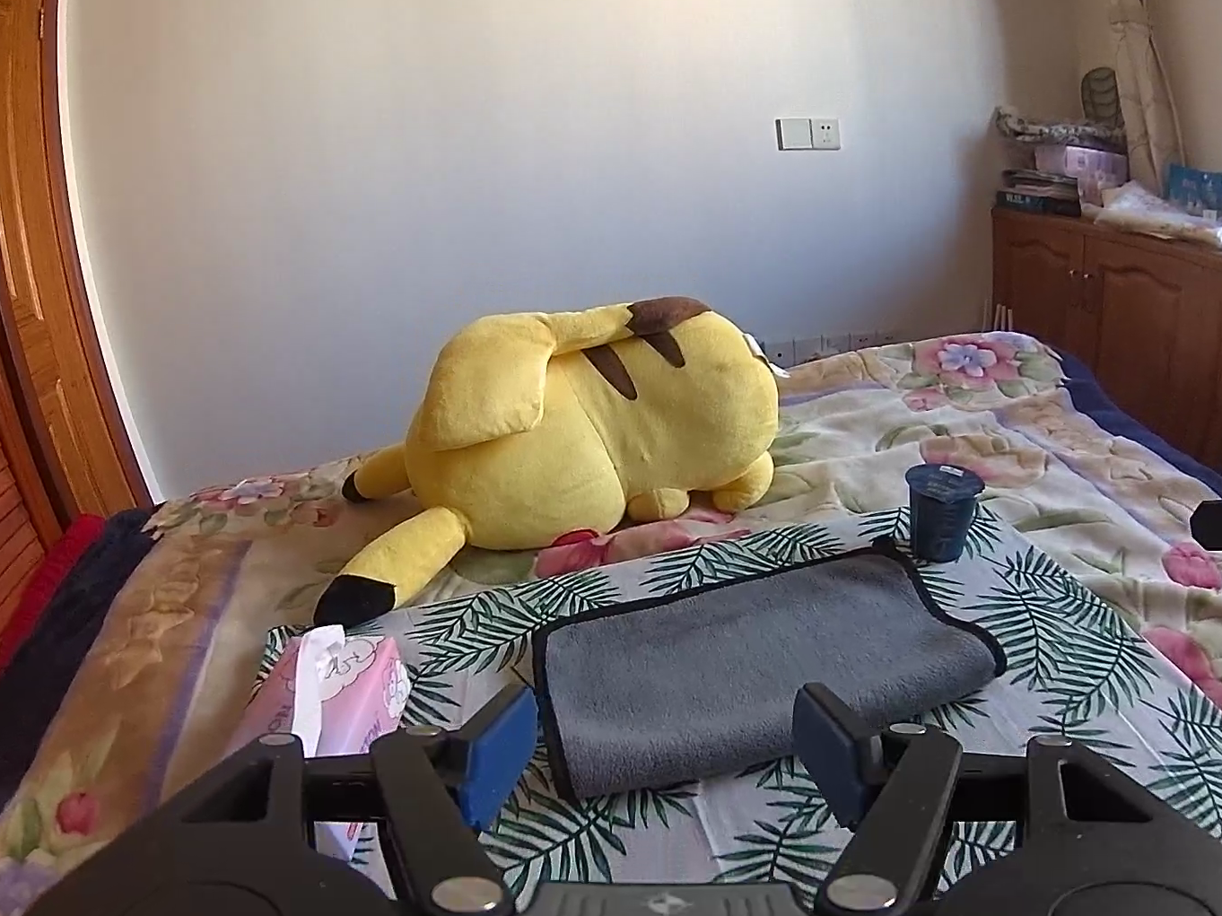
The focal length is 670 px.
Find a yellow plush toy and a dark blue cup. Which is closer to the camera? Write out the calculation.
Yellow plush toy: at (551, 425), depth ≈ 59.8 cm
Dark blue cup: at (944, 491), depth ≈ 50.3 cm
Compare the depths: 50.3 < 59.8
Closer: dark blue cup
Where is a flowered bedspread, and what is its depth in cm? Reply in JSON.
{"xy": [167, 644], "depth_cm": 49.2}
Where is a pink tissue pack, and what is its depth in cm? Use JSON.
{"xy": [336, 689], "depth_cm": 37.0}
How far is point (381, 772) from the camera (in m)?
0.085
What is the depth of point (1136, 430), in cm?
76.7
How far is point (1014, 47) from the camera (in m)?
1.324
